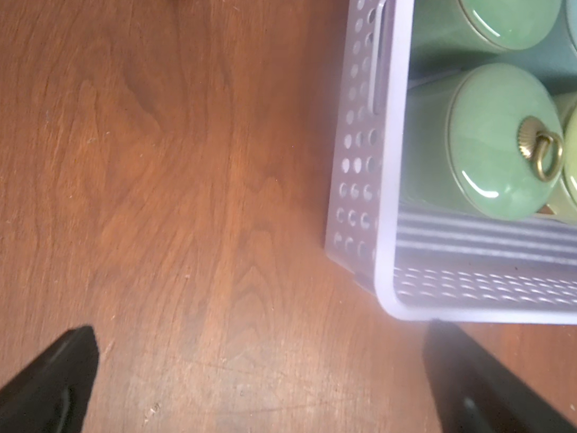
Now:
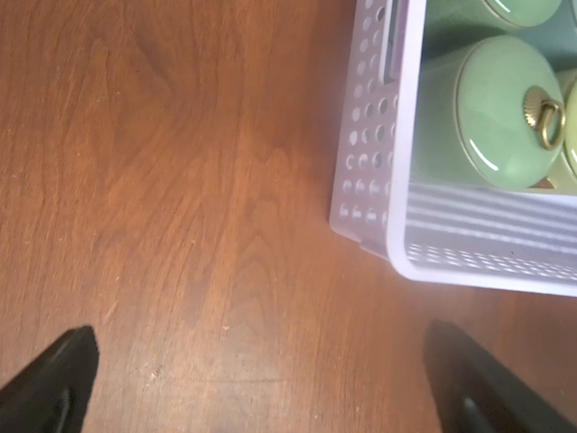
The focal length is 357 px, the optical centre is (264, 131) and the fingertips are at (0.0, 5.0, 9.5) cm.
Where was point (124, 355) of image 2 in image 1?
[122, 391]
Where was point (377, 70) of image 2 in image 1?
[367, 98]
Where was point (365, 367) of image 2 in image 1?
[365, 392]
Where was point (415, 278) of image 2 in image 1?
[405, 318]
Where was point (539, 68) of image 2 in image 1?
[534, 96]
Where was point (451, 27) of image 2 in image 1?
[442, 50]
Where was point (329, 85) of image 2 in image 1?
[322, 108]
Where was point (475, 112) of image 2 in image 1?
[466, 145]
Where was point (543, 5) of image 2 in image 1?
[536, 27]
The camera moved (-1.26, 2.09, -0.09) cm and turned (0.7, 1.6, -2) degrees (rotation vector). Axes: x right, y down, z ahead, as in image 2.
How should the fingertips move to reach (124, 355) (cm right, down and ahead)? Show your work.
Same point in image 1: (122, 391)
Lens distortion: small, but non-square pixels can throw off triangulation
Estimated depth ≈ 20.0 cm
Right of the camera ≈ -7.9 cm
Down from the camera ≈ 11.7 cm
Offset = (right, down, depth) - fingertips = (-7.9, 11.7, 20.0) - (0.0, 5.0, 9.5) = (-7.9, 6.7, 10.5) cm
Between the fingers? no
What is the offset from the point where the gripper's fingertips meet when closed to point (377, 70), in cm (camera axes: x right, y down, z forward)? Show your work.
Same point in image 1: (367, 98)
Lens distortion: small
Without the rotation = (367, 98) rotated by (-0.7, -1.6, 2) degrees = (357, 106)
Parallax in y = 106 - 70 = 36 px
Pixels from centre = 106 - 131 = -25 px
Depth = (focal length * move down - pixels from centre * move ahead) / parallax = (357 * 2.09 - (-25) * (-0.09)) / 36 = (746.13 - 2.25) / 36 = 743.88 / 36 = 20.7 cm
Right of the camera ≈ 6.6 cm
Down from the camera ≈ -3.3 cm
Offset = (right, down, depth) - fingertips = (6.6, -3.3, 20.7) - (0.0, 5.0, 9.5) = (6.6, -8.3, 11.2) cm
Between the fingers? no
